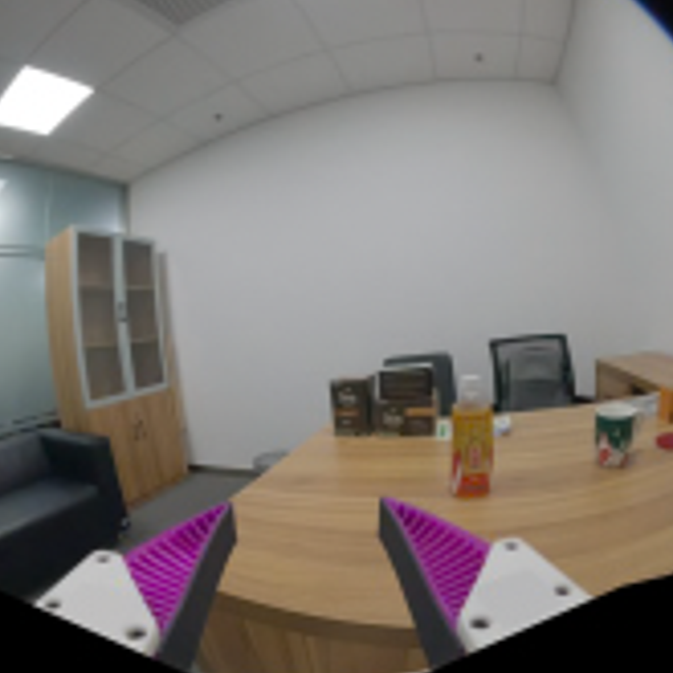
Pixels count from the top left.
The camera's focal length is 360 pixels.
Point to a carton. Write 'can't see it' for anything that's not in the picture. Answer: x=409, y=405
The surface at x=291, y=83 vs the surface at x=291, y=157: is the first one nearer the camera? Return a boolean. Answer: True
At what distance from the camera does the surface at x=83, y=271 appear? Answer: 5.4 feet
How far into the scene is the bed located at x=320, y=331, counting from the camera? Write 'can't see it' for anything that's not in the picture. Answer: can't see it
